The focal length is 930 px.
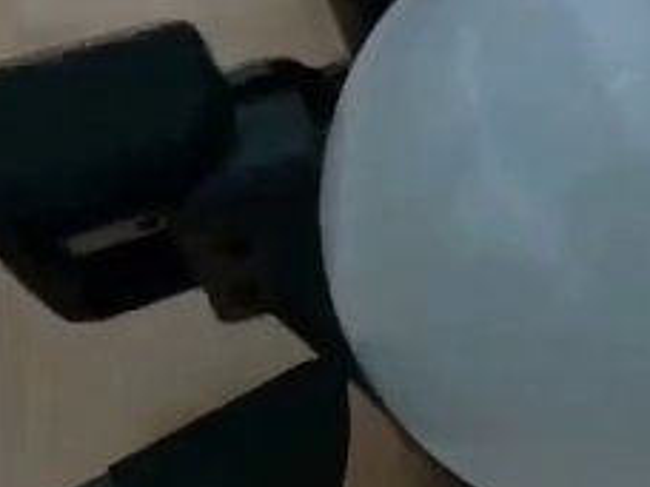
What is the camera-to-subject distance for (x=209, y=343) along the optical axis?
9.03 inches

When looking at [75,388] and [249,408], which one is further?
[75,388]

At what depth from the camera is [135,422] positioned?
21.9 cm

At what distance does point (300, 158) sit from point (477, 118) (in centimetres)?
6.7

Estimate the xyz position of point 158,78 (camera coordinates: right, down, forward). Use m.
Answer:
(-0.022, -0.023, 0.136)

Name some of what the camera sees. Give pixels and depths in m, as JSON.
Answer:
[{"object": "lightbulb", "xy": [648, 195], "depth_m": 0.071}]

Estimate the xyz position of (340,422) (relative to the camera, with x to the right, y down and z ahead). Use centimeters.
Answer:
(0.2, 2.0, 10.6)

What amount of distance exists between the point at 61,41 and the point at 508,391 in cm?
24.3

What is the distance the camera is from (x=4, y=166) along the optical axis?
0.13 meters

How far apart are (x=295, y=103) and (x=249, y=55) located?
143 millimetres

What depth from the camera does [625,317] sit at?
73mm

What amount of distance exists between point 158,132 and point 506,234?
70mm

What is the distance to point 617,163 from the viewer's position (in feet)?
0.23

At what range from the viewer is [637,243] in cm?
7.2

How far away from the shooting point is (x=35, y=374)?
0.750ft

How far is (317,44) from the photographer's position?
286 millimetres

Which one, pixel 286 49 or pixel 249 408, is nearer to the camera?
pixel 249 408

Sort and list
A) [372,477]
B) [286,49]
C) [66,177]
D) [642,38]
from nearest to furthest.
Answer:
1. [642,38]
2. [66,177]
3. [372,477]
4. [286,49]
